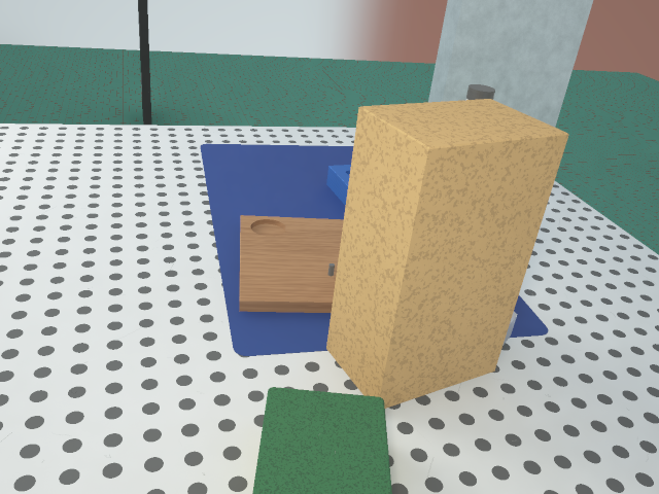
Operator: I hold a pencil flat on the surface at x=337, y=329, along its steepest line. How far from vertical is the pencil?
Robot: 0 deg
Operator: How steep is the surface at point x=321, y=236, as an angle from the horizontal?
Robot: 0 deg
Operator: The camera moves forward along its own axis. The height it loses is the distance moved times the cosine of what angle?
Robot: 61 deg
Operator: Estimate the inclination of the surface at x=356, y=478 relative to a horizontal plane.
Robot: 0 deg
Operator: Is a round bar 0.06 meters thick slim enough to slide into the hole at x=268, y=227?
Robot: no
